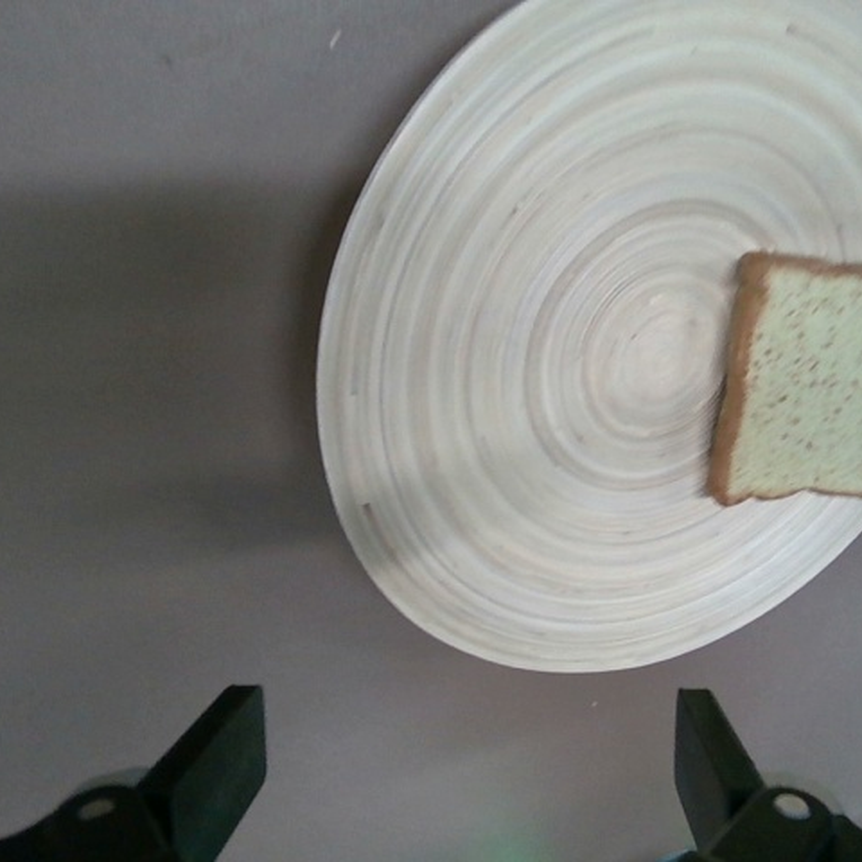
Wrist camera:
Input: After spinning the image a half circle, would the plate near (561, 207) lie left or right of centre?
Options: right | left
Output: left
Input: If you ran np.fliplr on the photo, which side would the plate near (561, 207) appear on, left or right?
Options: left | right
Output: left
